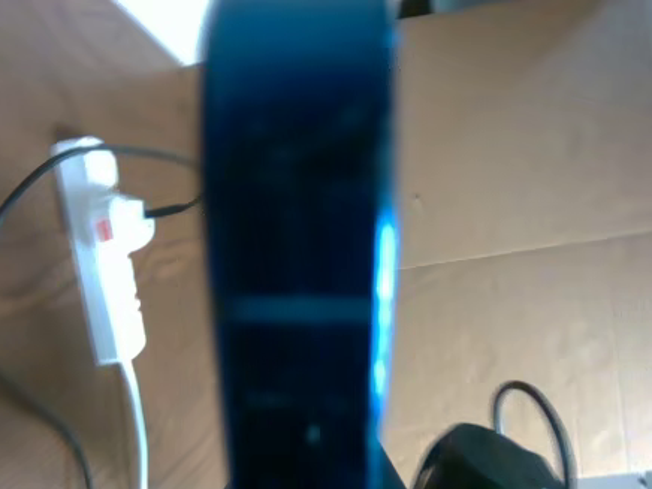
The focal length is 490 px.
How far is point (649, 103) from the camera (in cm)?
77.6
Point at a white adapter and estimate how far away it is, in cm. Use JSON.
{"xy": [108, 225], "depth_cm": 41.2}
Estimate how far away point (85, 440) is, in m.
0.408
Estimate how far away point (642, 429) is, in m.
0.823
